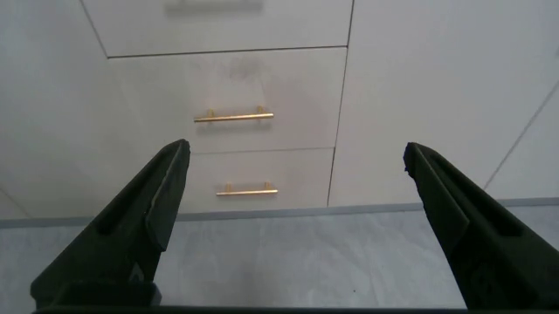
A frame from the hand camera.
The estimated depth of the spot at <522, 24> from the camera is 0.485 m.
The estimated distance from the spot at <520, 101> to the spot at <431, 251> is 0.442 m.
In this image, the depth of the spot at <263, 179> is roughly 0.750 m.
